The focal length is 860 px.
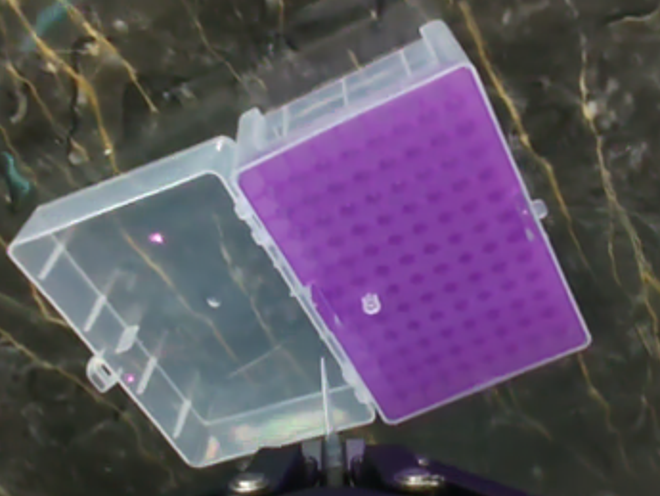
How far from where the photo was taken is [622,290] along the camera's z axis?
14.09 inches

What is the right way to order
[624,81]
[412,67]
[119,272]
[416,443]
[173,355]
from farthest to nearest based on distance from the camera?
1. [416,443]
2. [173,355]
3. [119,272]
4. [624,81]
5. [412,67]

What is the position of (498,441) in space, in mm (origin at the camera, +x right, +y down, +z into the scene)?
(78, 89, 402)

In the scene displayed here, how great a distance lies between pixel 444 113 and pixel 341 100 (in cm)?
3.8

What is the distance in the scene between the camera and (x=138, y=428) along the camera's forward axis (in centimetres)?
38.2

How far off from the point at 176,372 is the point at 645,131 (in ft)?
0.687

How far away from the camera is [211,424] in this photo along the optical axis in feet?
1.239

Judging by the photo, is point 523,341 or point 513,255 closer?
point 513,255

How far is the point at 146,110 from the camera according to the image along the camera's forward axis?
30.1cm

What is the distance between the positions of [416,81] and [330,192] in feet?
0.144

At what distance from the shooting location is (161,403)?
14.01 inches

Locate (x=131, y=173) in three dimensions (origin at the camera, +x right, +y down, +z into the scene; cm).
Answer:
(-7.0, -2.6, 30.4)

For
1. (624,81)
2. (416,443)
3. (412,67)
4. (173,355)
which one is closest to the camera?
(412,67)

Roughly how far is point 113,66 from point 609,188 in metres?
0.189

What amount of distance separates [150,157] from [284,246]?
0.066m

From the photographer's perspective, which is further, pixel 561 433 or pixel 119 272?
pixel 561 433

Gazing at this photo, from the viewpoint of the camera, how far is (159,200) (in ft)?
1.043

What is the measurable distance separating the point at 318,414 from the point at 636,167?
6.28 inches

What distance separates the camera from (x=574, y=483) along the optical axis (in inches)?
16.57

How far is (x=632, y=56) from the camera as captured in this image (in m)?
0.302

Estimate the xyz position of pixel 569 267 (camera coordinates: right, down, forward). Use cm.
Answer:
(9.7, 0.8, 35.0)

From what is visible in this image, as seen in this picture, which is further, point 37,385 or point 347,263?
point 37,385

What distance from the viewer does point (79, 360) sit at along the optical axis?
35.9 cm
